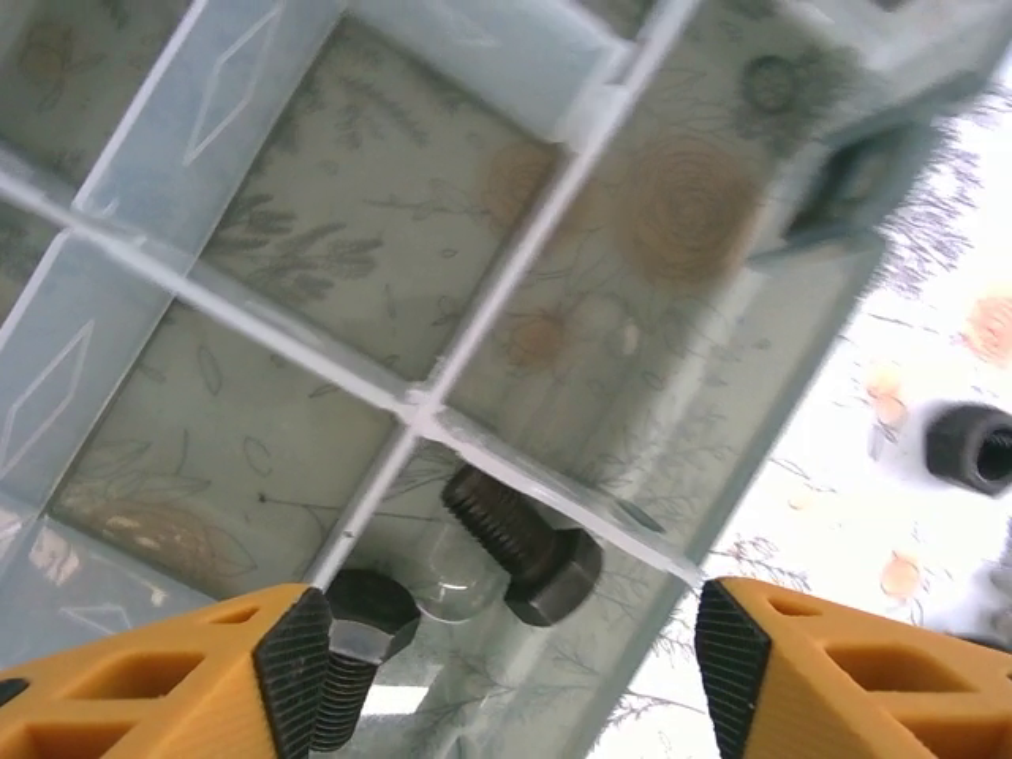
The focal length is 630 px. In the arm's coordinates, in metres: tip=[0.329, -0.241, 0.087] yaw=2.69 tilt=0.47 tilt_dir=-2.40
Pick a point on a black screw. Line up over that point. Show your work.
Black screw: pixel (554, 565)
Where the gripper would land: (470, 526)
Offset right in the image: about 0.019 m
Offset up in the image: about -0.010 m
Image right, in the arm's axes = (cos(yaw), sin(yaw)) = (cos(2.69), sin(2.69)) = (-0.900, 0.436)
Image up, in the arm's axes = (-sin(yaw), cos(yaw)) = (-0.436, -0.900)
Move = offset right * image right + offset up * image up = 0.019 * (-0.900, 0.436) + (-0.010) * (-0.436, -0.900) = (-0.013, 0.017) m
Target = tip + move = (0.329, -0.241) + (-0.013, 0.017) = (0.316, -0.224) m
Distance to move = sqrt((-0.013)^2 + 0.017^2) = 0.021 m
Lined up before moving (within 0.02 m)? 0.021 >= 0.02, so no
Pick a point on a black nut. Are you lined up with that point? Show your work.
Black nut: pixel (968, 443)
Where the gripper would land: (470, 526)
Offset right in the image: about 0.140 m
Offset up in the image: about 0.014 m
Image right, in the arm's axes = (cos(yaw), sin(yaw)) = (cos(2.69), sin(2.69)) = (-0.900, 0.436)
Image up, in the arm's axes = (-sin(yaw), cos(yaw)) = (-0.436, -0.900)
Move = offset right * image right + offset up * image up = 0.140 * (-0.900, 0.436) + 0.014 * (-0.436, -0.900) = (-0.132, 0.048) m
Target = tip + move = (0.329, -0.241) + (-0.132, 0.048) = (0.197, -0.193) m
Distance to move = sqrt((-0.132)^2 + 0.048^2) = 0.140 m
Lined up (within 0.02 m)? 0.140 >= 0.02, so no
